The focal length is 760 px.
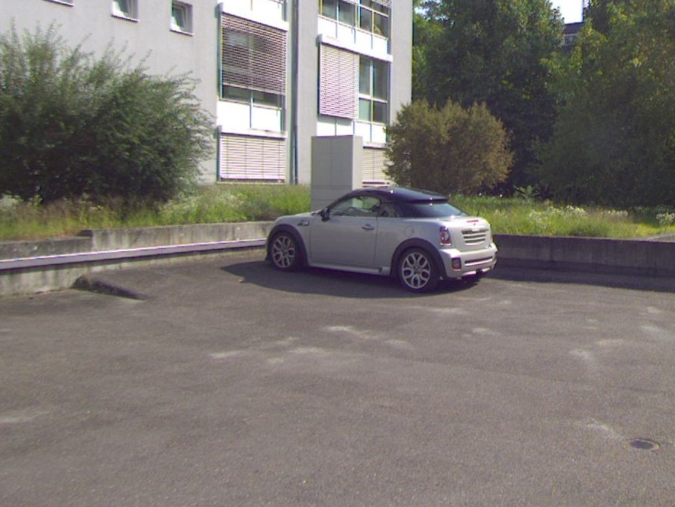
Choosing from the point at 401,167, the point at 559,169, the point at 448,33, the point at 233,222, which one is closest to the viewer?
the point at 233,222

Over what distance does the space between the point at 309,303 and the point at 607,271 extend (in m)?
4.72

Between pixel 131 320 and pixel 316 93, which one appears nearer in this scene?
pixel 131 320

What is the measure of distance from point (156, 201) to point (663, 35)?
1601cm

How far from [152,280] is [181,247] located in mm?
1917

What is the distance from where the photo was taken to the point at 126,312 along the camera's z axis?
8991 millimetres

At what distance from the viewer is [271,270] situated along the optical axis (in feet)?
38.7

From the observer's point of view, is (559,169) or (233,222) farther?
(559,169)

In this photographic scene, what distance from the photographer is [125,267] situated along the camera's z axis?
1138 centimetres

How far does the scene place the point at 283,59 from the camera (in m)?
22.8

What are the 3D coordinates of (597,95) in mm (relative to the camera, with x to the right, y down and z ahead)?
(6970, -4052, 19284)

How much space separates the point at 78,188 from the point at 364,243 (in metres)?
4.73

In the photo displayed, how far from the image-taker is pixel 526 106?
35235 millimetres

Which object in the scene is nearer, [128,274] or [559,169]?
[128,274]

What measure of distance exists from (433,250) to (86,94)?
5950 mm

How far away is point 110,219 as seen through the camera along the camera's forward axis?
11847 mm

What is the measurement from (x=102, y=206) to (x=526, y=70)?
2588 centimetres

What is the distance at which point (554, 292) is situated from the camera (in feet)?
32.8

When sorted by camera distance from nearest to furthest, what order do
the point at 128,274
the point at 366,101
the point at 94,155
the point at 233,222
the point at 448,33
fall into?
the point at 128,274 → the point at 94,155 → the point at 233,222 → the point at 366,101 → the point at 448,33

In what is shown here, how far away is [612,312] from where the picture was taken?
8.50m

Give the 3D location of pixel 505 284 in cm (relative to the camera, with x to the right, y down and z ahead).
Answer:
(245, 44, 1086)

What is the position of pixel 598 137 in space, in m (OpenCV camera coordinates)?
(6.81, -2.87, 18.86)

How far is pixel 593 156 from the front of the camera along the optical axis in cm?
1941
